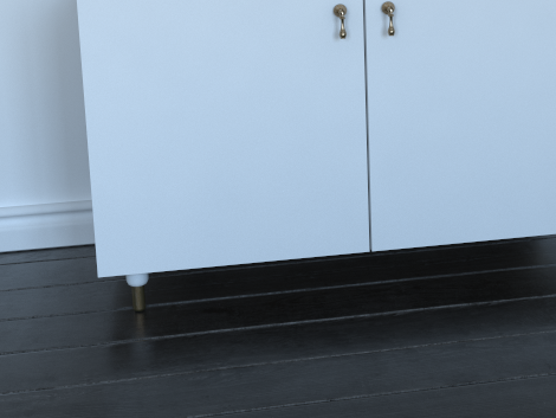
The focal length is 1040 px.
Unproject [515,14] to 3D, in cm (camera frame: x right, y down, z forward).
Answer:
(52, -43, 225)

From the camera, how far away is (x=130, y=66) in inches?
86.2

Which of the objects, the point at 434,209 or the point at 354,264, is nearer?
the point at 434,209

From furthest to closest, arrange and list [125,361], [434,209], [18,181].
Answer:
[18,181] > [434,209] > [125,361]

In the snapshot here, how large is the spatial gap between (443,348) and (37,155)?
4.02ft

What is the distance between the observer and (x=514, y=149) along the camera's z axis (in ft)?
7.70

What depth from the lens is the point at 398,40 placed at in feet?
7.33

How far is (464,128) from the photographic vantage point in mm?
2315

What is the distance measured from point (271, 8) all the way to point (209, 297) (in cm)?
71

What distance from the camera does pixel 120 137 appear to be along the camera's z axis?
2238 mm

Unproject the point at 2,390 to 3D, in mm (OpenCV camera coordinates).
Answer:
(-529, 342, 2141)

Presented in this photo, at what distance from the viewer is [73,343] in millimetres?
2313

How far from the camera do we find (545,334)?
7.26 feet

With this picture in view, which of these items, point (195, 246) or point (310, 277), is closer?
point (195, 246)

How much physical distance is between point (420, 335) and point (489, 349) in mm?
154

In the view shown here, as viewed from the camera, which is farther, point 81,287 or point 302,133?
point 81,287

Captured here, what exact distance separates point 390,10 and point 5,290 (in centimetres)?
116

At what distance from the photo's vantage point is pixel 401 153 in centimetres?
232

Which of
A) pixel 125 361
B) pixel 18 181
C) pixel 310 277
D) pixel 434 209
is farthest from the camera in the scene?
pixel 18 181

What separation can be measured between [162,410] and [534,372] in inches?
28.0

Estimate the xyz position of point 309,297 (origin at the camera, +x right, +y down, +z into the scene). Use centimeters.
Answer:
(7, 20, 247)

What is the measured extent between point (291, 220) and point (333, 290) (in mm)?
246

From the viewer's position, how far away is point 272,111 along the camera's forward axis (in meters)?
2.26
